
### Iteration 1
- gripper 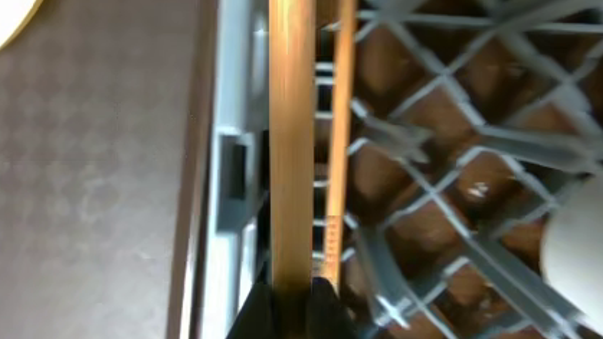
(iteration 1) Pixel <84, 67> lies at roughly 229 mm from the camera.
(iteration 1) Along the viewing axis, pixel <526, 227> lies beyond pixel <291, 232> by 137 mm.

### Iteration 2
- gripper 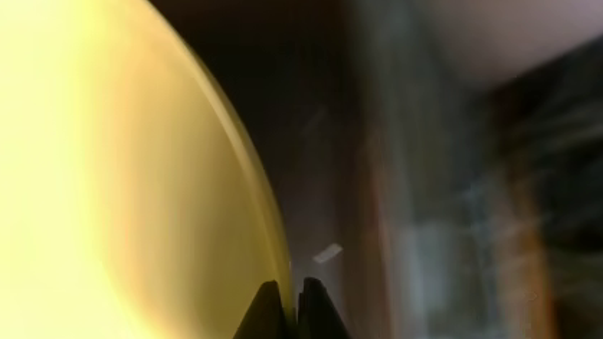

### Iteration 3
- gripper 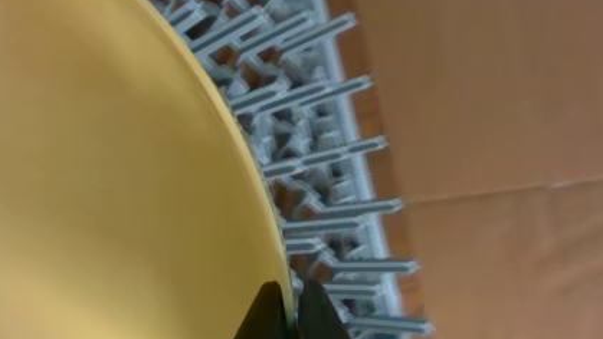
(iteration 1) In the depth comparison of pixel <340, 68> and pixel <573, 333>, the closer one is pixel <573, 333>.
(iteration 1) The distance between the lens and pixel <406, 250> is 236 mm.
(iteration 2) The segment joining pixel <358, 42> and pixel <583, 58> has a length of 111 mm.
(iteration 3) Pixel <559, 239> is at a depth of 474 mm.
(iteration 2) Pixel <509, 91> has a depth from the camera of 233 mm.
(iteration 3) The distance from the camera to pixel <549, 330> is 497 mm.
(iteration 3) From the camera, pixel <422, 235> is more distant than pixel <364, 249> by 106 mm.
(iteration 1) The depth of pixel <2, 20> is 221 mm.
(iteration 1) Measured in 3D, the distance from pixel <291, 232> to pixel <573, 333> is 110 mm.
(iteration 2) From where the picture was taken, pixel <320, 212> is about 237 mm away.
